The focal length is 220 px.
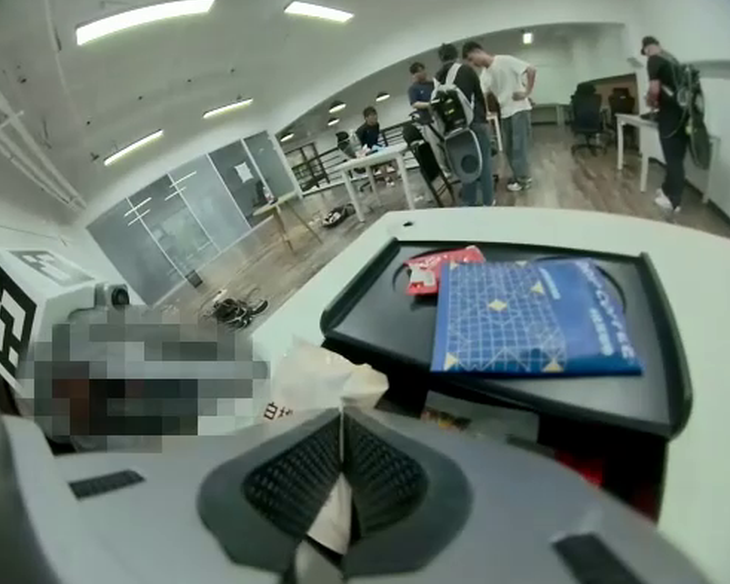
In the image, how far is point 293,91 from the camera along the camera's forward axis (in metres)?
3.82

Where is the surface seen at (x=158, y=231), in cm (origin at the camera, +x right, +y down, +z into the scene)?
(-399.9, -123.0, 328.6)

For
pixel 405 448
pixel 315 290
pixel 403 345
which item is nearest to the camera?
pixel 405 448

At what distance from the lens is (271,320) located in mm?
359

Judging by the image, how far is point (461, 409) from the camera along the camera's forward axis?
0.476 feet

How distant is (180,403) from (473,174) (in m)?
2.35

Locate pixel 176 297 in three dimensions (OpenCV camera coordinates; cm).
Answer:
(-345.7, 9.5, 332.3)

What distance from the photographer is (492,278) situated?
151 mm

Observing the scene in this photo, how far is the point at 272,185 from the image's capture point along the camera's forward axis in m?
4.92

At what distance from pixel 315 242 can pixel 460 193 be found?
1.84 meters

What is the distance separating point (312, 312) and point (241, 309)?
73.90 inches

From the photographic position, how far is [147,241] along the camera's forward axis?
3.16 meters

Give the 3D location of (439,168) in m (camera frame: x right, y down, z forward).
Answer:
(0.823, -1.340, 2.238)

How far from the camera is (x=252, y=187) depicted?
4619 mm

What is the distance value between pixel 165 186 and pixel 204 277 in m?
2.10

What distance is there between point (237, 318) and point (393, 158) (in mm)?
2106

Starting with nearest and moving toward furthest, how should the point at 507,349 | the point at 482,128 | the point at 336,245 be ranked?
the point at 507,349 < the point at 482,128 < the point at 336,245

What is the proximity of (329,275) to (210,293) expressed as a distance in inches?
127.31

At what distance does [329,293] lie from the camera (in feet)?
1.19

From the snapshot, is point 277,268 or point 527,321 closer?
point 527,321

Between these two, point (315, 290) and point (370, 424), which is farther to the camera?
point (315, 290)

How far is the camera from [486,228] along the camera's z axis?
35.2 centimetres

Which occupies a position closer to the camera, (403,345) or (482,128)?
(403,345)
